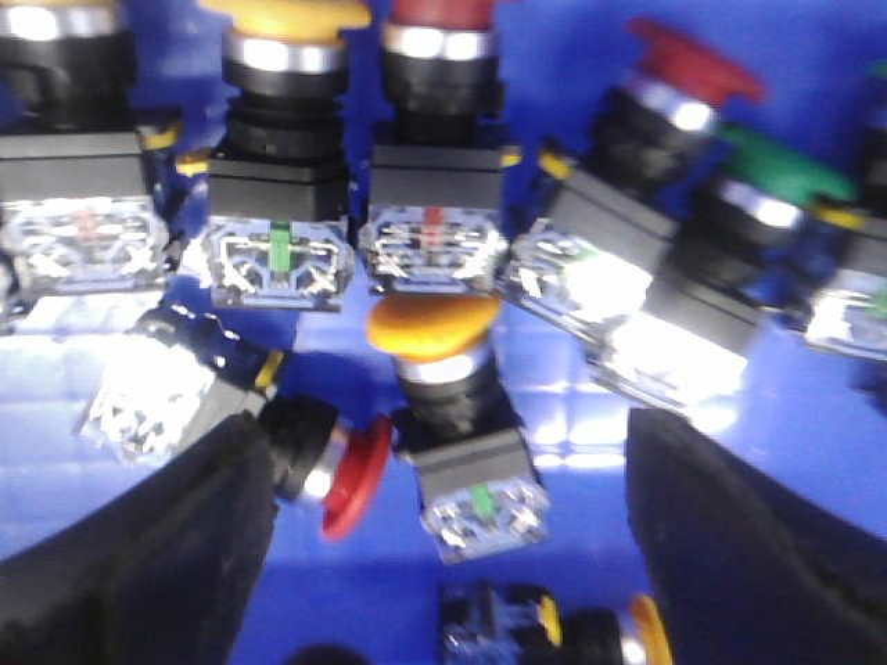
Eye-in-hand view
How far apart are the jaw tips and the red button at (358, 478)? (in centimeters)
Roughly 7.3cm.

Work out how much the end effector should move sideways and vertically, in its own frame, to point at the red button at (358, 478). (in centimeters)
Left by 2.2cm; down by 3.7cm.

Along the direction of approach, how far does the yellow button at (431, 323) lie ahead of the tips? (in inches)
Roughly 2.3in.

